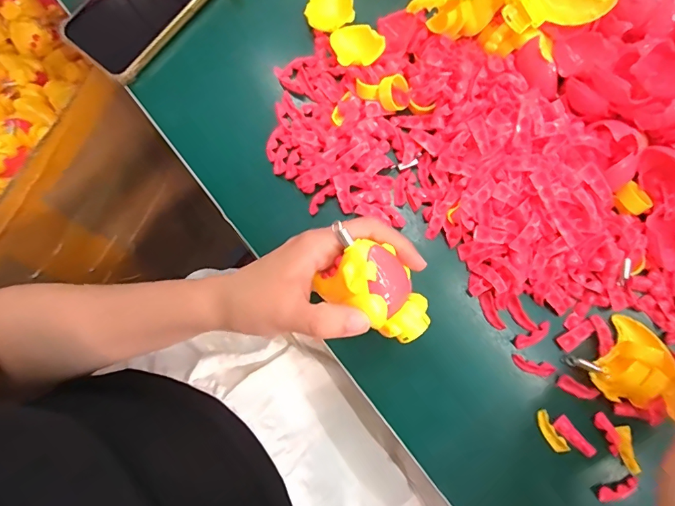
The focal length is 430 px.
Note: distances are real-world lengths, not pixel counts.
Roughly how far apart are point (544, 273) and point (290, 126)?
0.221 meters

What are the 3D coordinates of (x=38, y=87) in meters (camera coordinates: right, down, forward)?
(-0.382, -0.212, 0.591)

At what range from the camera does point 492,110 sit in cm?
30.6

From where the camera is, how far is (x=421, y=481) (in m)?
0.410

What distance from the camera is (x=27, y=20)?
2.121 ft

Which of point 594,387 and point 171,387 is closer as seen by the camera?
point 594,387

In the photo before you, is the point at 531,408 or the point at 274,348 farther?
the point at 274,348

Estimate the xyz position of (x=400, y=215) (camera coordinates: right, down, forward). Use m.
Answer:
(0.049, -0.028, 0.330)

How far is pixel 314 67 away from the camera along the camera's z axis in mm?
358

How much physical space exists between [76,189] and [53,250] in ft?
0.229

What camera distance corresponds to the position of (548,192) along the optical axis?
0.944 ft

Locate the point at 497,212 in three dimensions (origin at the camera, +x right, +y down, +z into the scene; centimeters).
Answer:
(11.5, -2.9, 30.3)

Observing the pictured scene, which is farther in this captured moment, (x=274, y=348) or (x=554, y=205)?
(x=274, y=348)

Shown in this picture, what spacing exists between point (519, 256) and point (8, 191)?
0.427 m

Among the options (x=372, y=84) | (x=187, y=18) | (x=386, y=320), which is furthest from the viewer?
(x=187, y=18)

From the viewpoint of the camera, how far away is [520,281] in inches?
11.68

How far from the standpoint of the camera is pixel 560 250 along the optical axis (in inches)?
11.54

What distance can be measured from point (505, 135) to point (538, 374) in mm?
171

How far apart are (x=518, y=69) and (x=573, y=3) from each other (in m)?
0.056

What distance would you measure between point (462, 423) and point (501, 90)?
9.46 inches

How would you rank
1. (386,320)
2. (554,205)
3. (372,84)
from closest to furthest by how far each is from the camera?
(386,320)
(554,205)
(372,84)

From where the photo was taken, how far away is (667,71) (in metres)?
0.297

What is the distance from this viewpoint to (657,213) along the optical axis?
0.302m
